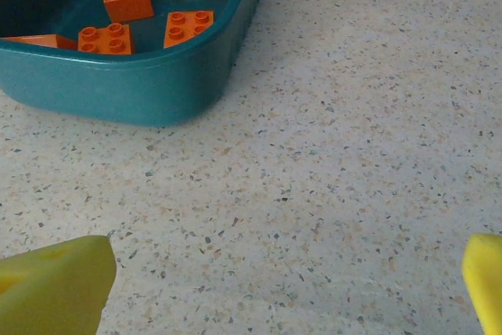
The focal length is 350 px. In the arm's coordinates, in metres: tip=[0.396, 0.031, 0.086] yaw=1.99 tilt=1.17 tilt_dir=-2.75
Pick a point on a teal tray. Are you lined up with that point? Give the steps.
Teal tray: pixel (127, 91)
Going straight down, the gripper lands at: (276, 318)
Offset right in the picture: about -0.074 m
Offset up in the picture: about 0.085 m
Picture right, in the arm's axes = (cos(yaw), sin(yaw)) = (cos(1.99), sin(1.99)) = (-0.407, 0.913)
Picture up, in the arm's axes = (-sin(yaw), cos(yaw)) = (-0.913, -0.407)
Move = offset right * picture right + offset up * picture up = -0.074 * (-0.407, 0.913) + 0.085 * (-0.913, -0.407) = (-0.047, -0.102) m
Goal = tip + move = (0.396, 0.031) + (-0.047, -0.102) = (0.349, -0.071) m
Length of the move = sqrt((-0.047)^2 + (-0.102)^2) = 0.112 m
Lined up (within 0.02 m)? 0.112 >= 0.02, so no
